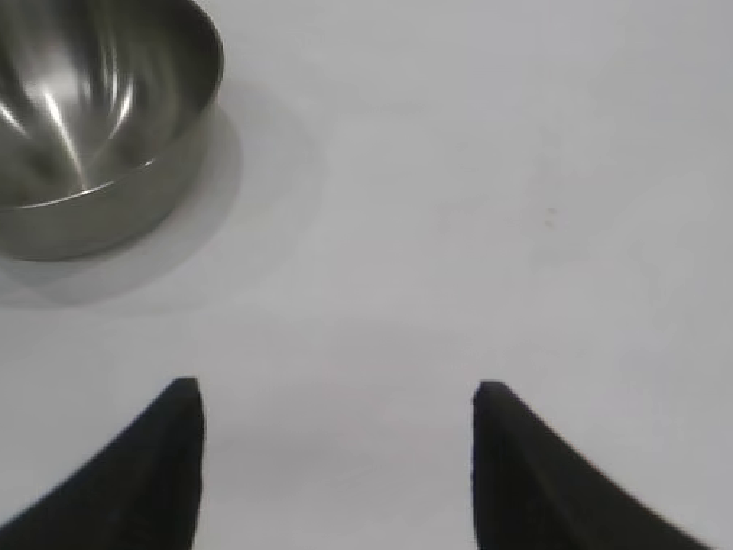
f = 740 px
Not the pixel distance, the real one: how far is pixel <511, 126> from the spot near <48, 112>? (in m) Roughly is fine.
0.31

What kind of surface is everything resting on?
A plain, whitish flat surface

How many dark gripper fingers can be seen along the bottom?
Two fingers

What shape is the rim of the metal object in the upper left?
Its rim is round, though part of it is cut off by the edge of the photo.

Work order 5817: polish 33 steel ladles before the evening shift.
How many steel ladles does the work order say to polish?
The work order says to polish 33 steel ladles.

